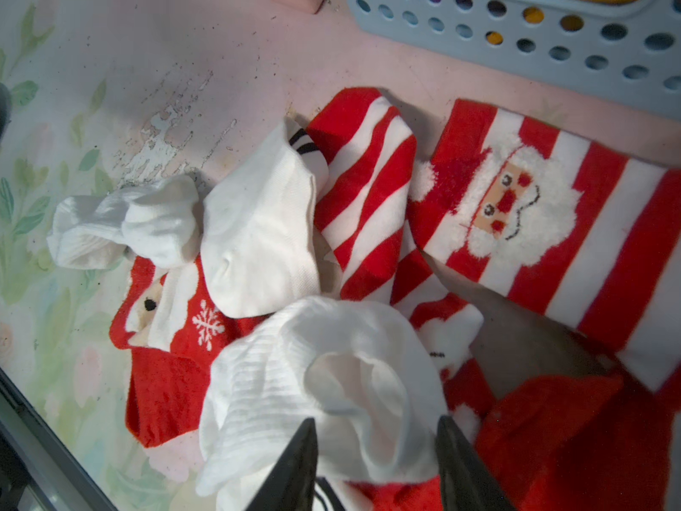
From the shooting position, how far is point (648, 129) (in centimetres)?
12.0

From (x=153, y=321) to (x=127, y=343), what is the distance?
1.26 inches

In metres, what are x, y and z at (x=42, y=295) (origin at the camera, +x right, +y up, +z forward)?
(-0.263, -0.034, 0.283)

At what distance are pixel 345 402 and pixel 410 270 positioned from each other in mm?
75

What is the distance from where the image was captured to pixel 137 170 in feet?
0.833

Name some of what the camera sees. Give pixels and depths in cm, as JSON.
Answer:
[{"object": "bunched white sock", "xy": [311, 375], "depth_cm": 9.9}]

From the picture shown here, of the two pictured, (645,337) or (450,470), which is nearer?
(450,470)

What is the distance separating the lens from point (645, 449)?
0.092m

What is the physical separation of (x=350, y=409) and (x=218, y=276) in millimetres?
113

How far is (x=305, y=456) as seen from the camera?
78 mm

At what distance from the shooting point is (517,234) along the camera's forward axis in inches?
5.21

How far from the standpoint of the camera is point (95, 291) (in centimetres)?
25.7

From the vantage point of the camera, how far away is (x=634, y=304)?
3.98 inches

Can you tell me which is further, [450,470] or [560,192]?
[560,192]

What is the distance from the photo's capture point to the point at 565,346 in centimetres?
12.5

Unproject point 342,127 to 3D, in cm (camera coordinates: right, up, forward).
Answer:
(0.2, 7.0, 17.4)

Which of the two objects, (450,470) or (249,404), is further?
(249,404)

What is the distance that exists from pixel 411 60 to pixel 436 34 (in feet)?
0.080
